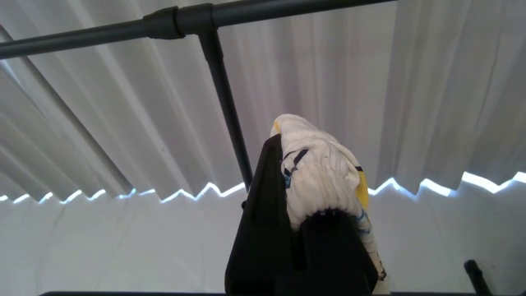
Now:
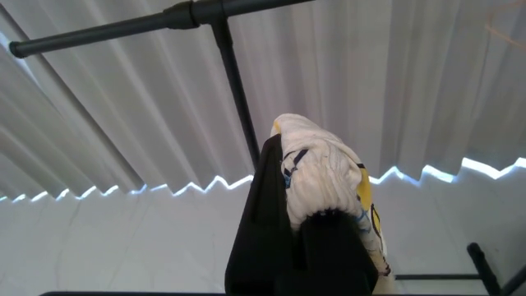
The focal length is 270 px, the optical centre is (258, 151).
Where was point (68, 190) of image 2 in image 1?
[52, 194]
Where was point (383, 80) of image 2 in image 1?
[384, 91]
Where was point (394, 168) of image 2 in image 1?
[392, 179]
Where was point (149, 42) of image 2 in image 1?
[140, 46]
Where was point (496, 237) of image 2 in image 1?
[494, 255]
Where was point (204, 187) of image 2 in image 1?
[195, 194]
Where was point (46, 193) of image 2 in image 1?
[28, 196]
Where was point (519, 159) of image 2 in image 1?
[518, 173]
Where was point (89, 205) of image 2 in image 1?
[75, 210]
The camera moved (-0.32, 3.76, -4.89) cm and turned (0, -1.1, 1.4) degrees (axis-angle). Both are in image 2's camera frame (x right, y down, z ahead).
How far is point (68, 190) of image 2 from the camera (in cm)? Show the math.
Same point in image 1: (52, 194)
Lens distortion: small
Without the rotation = (52, 194) rotated by (0, 1.1, -1.4) degrees = (61, 198)
Parallax in y = 198 - 190 = 8 px, too small to triangulate
Depth ≈ 174.3 cm
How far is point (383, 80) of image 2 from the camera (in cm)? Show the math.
Same point in image 1: (384, 91)
Lens distortion: small
Without the rotation = (384, 91) rotated by (0, 1.1, -1.4) degrees = (389, 87)
Parallax in y = 87 - 80 = 7 px, too small to triangulate
Depth ≈ 100.6 cm
